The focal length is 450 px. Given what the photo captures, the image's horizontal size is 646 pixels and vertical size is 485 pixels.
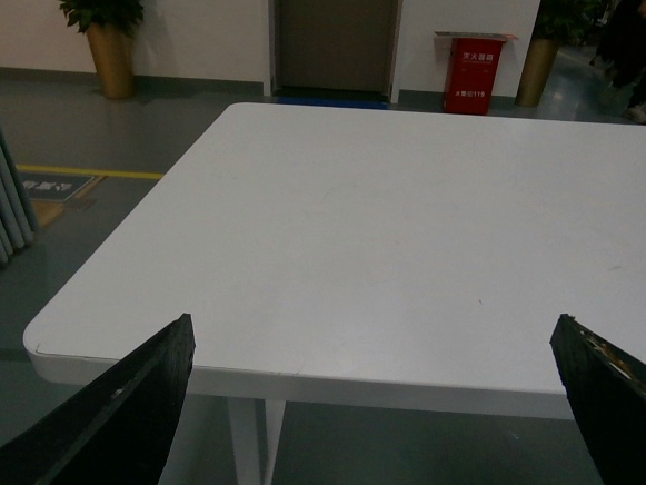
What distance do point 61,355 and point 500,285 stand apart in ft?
1.03

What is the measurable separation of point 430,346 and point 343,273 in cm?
9.9

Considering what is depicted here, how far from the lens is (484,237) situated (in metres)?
0.42

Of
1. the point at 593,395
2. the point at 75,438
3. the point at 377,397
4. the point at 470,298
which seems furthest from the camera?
the point at 470,298

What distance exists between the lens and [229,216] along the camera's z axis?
43.5cm

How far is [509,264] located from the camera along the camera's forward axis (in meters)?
0.38

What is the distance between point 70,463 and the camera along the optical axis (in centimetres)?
6.1

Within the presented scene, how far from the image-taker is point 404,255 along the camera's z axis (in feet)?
1.26

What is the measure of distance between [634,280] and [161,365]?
1.335 ft

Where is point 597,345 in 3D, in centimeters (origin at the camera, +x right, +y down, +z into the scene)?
(5.4, 2.0, 8.6)

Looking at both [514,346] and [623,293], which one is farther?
[623,293]

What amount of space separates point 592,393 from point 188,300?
28.1 cm

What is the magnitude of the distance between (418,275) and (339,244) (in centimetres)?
7.8

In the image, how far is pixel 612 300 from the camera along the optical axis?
34.1cm

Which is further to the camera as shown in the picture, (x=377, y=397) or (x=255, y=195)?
(x=255, y=195)

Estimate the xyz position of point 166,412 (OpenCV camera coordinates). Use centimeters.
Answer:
(-3.1, 3.3, 8.7)

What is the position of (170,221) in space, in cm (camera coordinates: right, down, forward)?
(-14.4, -2.0, 42.2)

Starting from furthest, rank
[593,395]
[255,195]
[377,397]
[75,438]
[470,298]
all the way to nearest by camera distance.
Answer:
[255,195] > [470,298] > [377,397] > [593,395] > [75,438]

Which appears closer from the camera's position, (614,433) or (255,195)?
(614,433)

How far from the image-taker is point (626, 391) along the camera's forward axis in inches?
3.00

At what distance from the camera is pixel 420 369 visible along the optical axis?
0.887 ft

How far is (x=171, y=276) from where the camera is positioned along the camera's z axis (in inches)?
13.68

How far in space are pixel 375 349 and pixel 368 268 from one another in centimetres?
9.4
